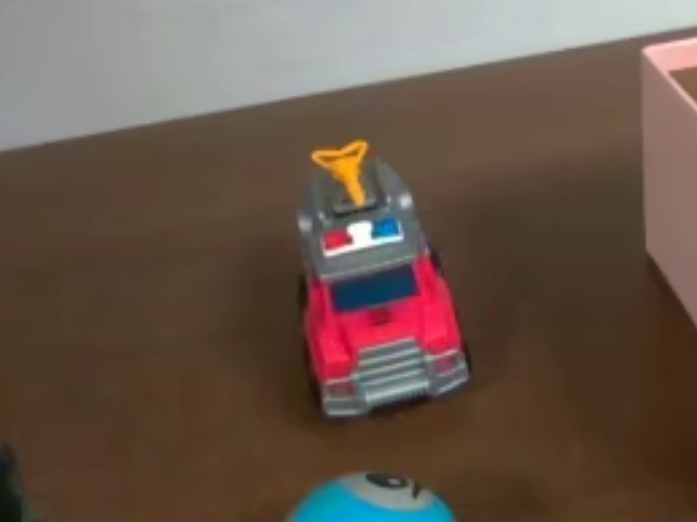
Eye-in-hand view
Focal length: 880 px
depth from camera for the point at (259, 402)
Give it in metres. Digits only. 0.378
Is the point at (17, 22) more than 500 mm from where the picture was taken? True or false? True.
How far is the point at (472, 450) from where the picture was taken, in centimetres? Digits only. 33.2
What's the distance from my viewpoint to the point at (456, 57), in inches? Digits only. 24.4
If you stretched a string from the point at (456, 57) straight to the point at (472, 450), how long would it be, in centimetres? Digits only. 36.2
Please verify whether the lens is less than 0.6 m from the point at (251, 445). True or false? True.
